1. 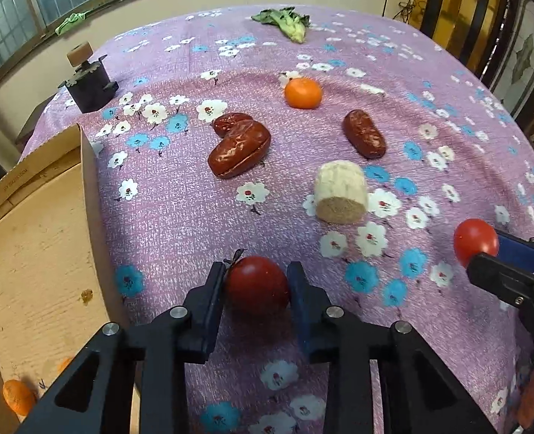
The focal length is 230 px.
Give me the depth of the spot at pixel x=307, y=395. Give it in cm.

Approx. 9.7 cm

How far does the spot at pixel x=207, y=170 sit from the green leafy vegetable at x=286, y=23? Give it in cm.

Approx. 32.0 cm

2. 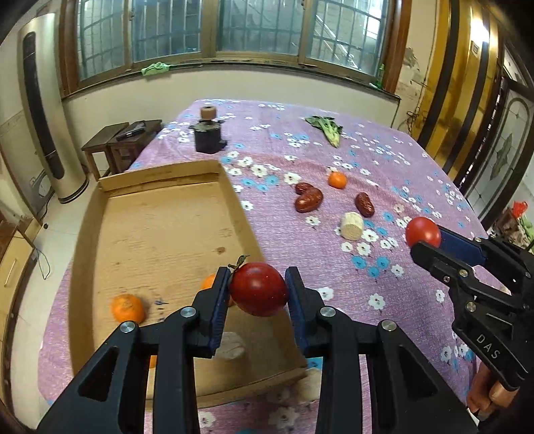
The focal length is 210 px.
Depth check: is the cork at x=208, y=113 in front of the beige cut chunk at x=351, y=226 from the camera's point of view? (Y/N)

N

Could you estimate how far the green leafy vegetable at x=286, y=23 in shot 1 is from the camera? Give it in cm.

Approx. 28.3 cm

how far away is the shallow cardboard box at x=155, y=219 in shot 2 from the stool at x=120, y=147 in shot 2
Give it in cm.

Approx. 117.1 cm

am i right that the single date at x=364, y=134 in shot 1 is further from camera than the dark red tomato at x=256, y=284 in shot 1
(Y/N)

Y

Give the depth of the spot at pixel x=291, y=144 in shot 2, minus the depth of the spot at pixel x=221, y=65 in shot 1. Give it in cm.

22.1 cm

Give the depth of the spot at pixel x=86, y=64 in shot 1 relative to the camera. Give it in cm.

Approx. 17.6 cm

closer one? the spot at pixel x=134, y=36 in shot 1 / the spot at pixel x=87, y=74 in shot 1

The spot at pixel x=87, y=74 in shot 1

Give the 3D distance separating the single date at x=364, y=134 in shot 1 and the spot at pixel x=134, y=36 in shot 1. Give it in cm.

Approx. 55.8 cm

